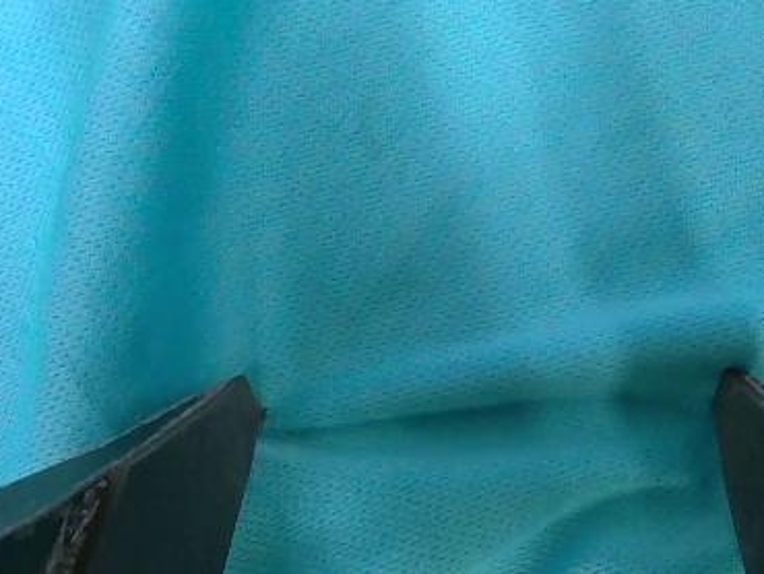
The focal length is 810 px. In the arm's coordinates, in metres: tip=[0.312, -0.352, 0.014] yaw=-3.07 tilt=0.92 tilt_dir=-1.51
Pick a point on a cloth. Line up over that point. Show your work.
Cloth: at (488, 120)
Spot straight below the gripper: (483, 399)
Error right in the image ≈ 0.002 m
Error up in the image ≈ 0.051 m
Image right, in the arm's axes = (cos(yaw), sin(yaw)) = (cos(-3.07), sin(-3.07)) = (-0.997, -0.072)
Image up, in the arm's axes = (-sin(yaw), cos(yaw)) = (0.072, -0.997)
Move = error right · image right + error up · image up = 0.002 · (-0.997, -0.072) + 0.051 · (0.072, -0.997) = (0.002, -0.051) m
Goal = tip + move = (0.312, -0.352) + (0.002, -0.051) = (0.314, -0.403) m
Distance to move = √(0.002² + (-0.051)²) = 0.051 m
Lined up to begin with (within 0.02 m)? 0.051 ≥ 0.02, so no
